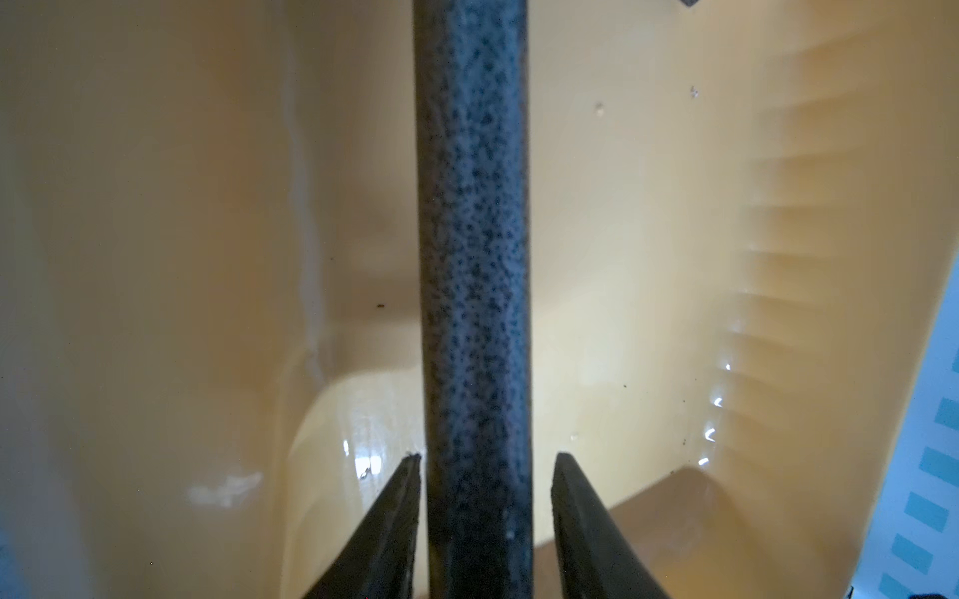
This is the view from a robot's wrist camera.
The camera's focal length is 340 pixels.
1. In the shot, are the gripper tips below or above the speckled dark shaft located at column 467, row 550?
above
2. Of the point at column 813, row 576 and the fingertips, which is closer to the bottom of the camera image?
the point at column 813, row 576
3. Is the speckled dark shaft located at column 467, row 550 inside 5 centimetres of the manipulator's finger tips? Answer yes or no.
yes
